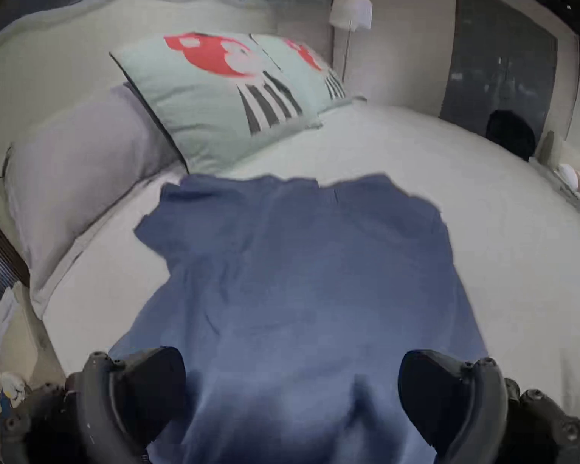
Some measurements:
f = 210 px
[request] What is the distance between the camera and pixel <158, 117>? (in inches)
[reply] 11.2 inches
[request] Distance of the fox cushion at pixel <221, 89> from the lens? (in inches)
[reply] 12.6 inches
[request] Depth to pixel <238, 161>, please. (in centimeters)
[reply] 35.4 centimeters
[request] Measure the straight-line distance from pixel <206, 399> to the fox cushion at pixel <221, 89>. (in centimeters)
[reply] 42.9 centimeters
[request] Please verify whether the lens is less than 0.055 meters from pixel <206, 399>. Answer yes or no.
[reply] no
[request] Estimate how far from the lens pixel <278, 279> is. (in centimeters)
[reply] 18.3 centimeters
